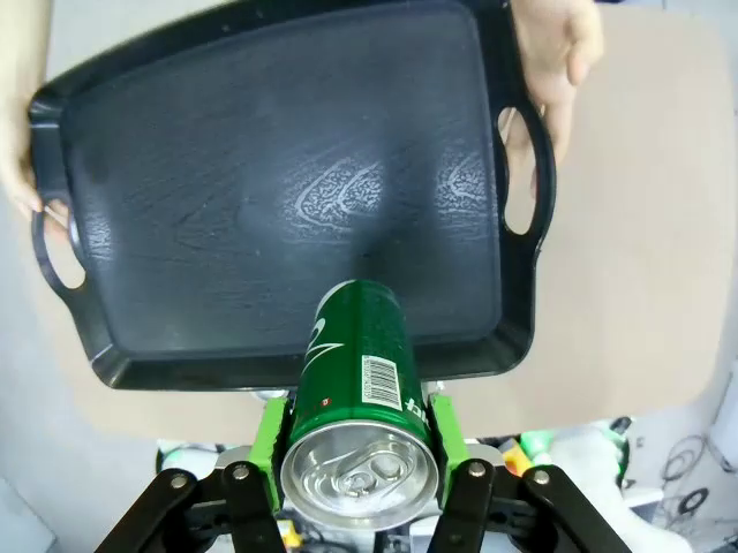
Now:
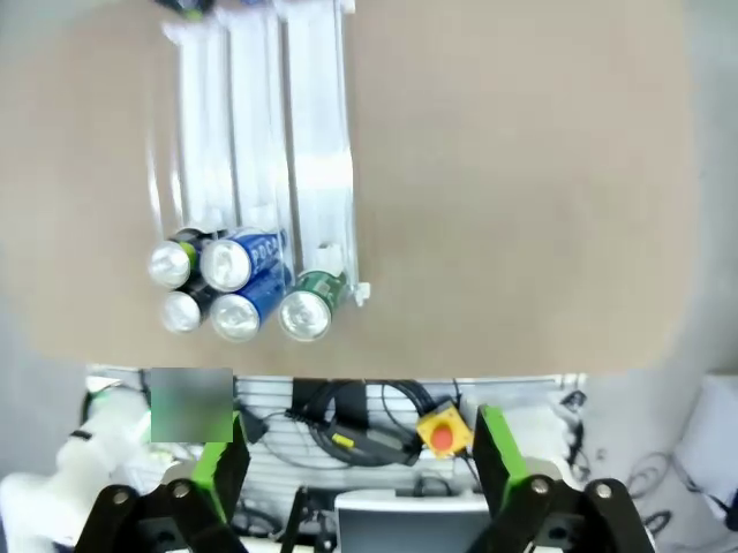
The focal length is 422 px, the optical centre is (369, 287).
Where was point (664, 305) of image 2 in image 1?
[703, 349]
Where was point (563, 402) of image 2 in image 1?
[611, 427]
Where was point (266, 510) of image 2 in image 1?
[343, 540]
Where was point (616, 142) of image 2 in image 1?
[666, 213]
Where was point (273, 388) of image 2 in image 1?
hidden
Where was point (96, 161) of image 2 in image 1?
hidden
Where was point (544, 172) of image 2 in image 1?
[603, 251]
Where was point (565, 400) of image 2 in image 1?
[613, 425]
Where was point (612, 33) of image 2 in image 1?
[664, 104]
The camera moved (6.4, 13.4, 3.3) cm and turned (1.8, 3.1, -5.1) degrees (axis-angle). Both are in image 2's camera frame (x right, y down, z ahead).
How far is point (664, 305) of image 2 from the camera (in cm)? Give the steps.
Same point in image 1: (703, 349)
Lens distortion: too large to triangulate
Depth by eye ≈ 50.2 cm
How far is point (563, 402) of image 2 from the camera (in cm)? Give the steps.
Same point in image 1: (611, 427)
Lens distortion: too large to triangulate
Depth by eye ≈ 71.2 cm
